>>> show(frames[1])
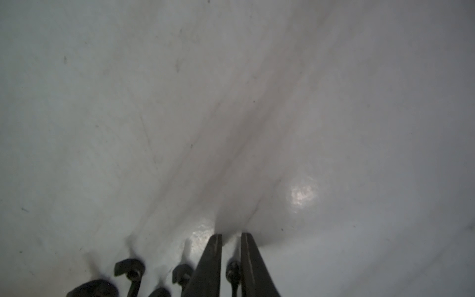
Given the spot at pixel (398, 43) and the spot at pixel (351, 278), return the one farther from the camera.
spot at pixel (351, 278)
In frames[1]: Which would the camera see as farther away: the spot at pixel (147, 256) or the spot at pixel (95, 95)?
spot at pixel (147, 256)
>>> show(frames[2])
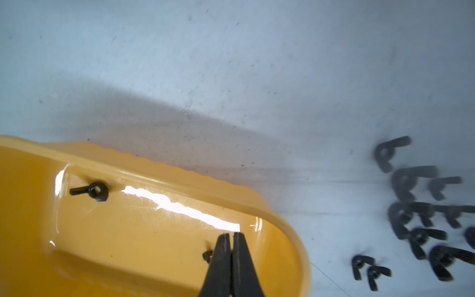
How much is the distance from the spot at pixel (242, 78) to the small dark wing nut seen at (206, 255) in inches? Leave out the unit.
6.6
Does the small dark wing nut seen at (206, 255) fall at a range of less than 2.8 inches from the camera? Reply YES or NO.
NO
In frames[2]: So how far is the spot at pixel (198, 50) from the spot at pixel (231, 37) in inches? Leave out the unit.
1.2
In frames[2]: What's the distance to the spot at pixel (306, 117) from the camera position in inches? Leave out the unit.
6.1
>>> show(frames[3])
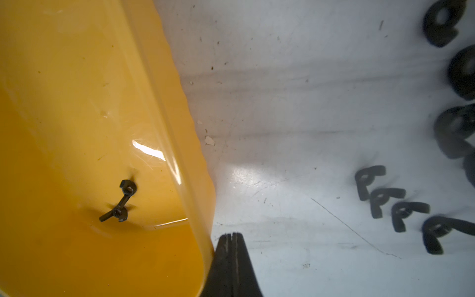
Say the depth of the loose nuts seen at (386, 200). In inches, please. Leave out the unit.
5.2
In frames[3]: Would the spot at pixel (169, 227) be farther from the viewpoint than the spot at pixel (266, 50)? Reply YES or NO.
YES
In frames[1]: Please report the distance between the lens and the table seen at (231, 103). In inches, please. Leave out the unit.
3.1
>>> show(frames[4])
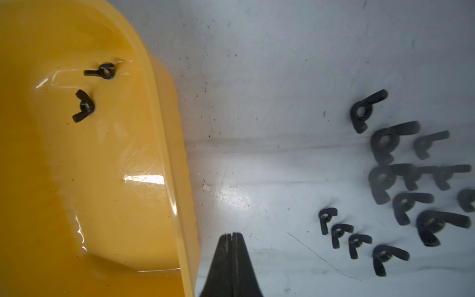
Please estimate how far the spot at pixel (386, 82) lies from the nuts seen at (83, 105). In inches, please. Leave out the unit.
10.5
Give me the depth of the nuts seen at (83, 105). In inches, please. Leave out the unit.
6.0
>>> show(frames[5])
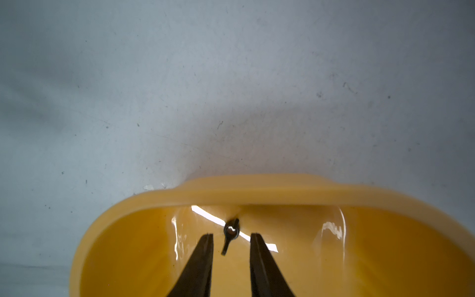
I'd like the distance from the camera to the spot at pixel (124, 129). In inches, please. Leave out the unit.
5.1
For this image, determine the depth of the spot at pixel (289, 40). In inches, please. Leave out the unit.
4.3
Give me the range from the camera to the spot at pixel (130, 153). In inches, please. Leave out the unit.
5.2
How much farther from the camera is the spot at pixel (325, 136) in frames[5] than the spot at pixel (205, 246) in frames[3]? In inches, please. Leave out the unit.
1.3
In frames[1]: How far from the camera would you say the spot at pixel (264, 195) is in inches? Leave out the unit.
3.4
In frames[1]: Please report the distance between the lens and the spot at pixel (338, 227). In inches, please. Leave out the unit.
3.5
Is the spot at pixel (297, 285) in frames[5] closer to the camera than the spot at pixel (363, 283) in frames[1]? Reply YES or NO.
NO
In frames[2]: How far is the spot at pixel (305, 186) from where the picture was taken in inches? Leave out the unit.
6.5
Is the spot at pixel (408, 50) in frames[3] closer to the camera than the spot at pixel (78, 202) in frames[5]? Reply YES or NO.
YES
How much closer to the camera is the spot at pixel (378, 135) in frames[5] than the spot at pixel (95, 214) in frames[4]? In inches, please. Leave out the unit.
2.7
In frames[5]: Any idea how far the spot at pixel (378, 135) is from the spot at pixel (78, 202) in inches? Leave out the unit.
9.3
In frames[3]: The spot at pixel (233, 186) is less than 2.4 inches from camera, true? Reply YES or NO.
NO
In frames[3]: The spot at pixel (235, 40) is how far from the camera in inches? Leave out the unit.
4.3
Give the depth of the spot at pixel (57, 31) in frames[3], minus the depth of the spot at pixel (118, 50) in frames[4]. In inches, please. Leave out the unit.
-1.0
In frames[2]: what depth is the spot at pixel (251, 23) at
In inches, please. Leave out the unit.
5.7
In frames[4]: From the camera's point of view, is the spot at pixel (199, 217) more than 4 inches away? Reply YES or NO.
YES
